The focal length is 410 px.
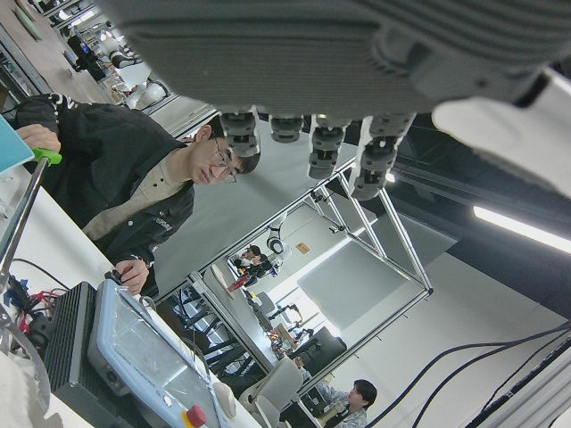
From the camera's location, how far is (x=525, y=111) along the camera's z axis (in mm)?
96

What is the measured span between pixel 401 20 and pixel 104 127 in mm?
1281

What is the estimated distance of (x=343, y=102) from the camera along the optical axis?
108 millimetres

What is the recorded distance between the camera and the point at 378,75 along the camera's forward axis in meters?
0.097

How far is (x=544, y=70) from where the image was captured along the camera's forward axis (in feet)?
0.296

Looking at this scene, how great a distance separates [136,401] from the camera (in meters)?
0.533

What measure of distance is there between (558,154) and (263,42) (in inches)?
3.06

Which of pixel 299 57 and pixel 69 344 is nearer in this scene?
pixel 299 57

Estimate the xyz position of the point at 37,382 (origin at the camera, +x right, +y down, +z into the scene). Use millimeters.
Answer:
(-223, 153, 368)

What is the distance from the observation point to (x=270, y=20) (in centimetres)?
8.5

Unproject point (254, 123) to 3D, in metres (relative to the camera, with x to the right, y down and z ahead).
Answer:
(-0.017, -0.047, 0.219)

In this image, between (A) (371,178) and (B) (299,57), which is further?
(A) (371,178)

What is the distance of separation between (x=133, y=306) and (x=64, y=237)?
0.349 meters

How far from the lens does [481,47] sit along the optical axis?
81 millimetres

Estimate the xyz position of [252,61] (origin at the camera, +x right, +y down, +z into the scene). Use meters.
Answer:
(-0.008, -0.035, 0.094)

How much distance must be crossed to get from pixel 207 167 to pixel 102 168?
29.9cm

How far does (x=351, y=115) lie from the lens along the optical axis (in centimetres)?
11.4

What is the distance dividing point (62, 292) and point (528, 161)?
2.702 ft

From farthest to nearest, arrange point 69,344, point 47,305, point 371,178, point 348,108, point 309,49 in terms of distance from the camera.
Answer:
1. point 47,305
2. point 69,344
3. point 371,178
4. point 348,108
5. point 309,49

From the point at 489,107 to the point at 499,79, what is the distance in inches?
0.52

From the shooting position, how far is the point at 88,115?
1212 millimetres

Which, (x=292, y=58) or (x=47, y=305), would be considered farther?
(x=47, y=305)

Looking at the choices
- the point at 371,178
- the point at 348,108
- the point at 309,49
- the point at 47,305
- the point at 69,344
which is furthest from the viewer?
the point at 47,305
